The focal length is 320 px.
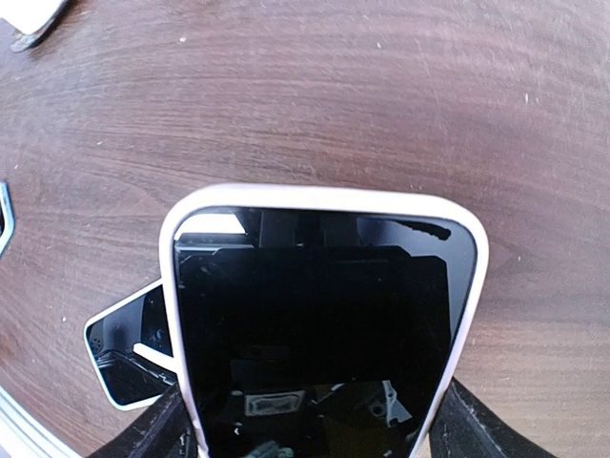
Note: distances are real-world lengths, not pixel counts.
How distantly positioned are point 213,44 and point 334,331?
0.775 feet

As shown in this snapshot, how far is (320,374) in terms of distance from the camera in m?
0.076

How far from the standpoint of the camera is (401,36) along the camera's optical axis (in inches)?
7.54

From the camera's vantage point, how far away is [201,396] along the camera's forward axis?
0.075 m

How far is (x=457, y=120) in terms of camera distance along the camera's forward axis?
181mm

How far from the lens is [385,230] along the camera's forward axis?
0.221 ft

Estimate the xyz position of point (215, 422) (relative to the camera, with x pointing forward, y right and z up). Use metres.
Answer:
(0.077, -0.026, -0.055)

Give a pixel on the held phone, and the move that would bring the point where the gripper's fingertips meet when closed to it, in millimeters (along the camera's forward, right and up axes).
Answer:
(123, 353), offset (106, -139, -38)

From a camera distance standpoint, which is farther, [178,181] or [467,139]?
[178,181]

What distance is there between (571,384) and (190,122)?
1.067ft

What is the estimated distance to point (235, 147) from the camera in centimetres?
20.6

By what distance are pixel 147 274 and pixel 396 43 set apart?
0.781ft

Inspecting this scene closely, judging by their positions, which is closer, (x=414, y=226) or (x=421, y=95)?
(x=414, y=226)

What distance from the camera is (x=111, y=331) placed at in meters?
0.201

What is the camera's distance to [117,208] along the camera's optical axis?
22.2 centimetres

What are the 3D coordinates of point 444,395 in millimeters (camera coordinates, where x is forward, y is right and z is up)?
(79, 39, -49)

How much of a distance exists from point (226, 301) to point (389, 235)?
3.9cm

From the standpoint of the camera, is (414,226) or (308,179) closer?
(414,226)
